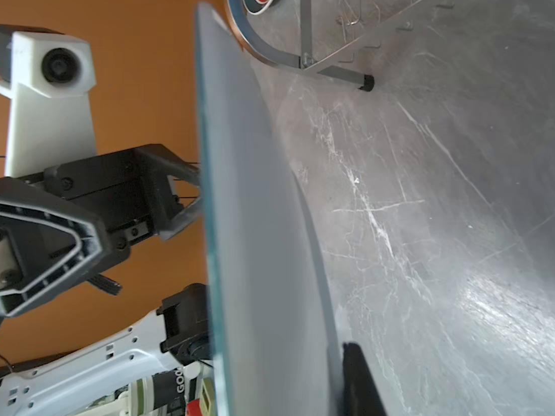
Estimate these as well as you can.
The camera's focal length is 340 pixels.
I want to know how far the spot at (145, 7) is from the camera.
Answer: It's roughly 62.6 centimeters from the lens.
How far back from the lens is the spot at (172, 302)?
Answer: 49.8 centimeters, roughly.
Check whether the spot at (537, 88) lies at a greater depth than the spot at (336, 253).
Answer: no
Between the spot at (360, 128) and the spot at (519, 79), which is nearer the lens?
Answer: The spot at (519, 79).
What's the camera depth reading for the spot at (43, 281)?
Answer: Close to 19.0 centimeters.
